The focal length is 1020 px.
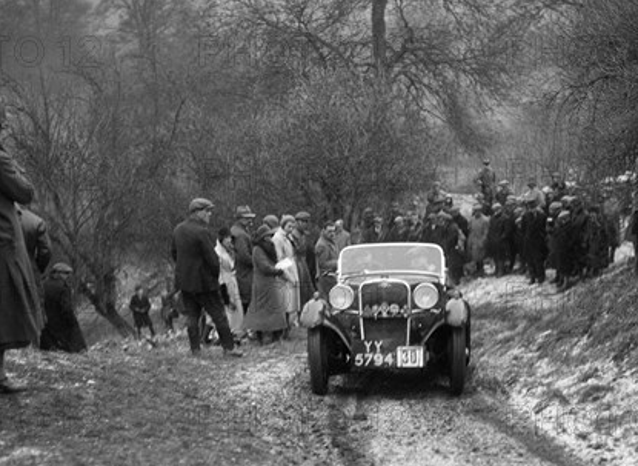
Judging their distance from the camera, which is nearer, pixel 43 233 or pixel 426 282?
pixel 43 233

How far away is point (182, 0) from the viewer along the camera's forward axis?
40.5 metres

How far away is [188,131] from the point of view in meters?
33.1

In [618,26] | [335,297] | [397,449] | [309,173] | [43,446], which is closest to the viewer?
[43,446]

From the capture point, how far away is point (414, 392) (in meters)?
10.3

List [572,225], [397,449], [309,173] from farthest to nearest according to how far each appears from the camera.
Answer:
[309,173], [572,225], [397,449]

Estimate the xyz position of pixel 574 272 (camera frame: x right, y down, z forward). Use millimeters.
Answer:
(3991, 625, 15859)

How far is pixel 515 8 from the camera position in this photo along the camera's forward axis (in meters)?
27.3

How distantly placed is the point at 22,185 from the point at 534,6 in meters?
22.1

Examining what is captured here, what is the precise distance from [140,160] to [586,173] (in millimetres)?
18247

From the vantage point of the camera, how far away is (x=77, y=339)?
11853 mm

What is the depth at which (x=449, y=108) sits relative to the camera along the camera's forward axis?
96.0 ft

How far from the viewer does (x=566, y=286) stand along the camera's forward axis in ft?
51.7

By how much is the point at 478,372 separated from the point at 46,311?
4.93 meters

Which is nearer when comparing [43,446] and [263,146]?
[43,446]

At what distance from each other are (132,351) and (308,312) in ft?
10.8

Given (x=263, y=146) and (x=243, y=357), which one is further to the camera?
(x=263, y=146)

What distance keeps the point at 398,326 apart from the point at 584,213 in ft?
20.0

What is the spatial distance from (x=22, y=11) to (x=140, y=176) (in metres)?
5.97

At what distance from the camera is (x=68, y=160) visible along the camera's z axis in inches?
1135

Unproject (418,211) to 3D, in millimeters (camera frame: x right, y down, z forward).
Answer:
(2644, -569, 26959)

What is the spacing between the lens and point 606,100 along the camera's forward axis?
13.9 metres

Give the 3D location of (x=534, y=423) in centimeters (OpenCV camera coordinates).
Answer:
(182, 162, 859)
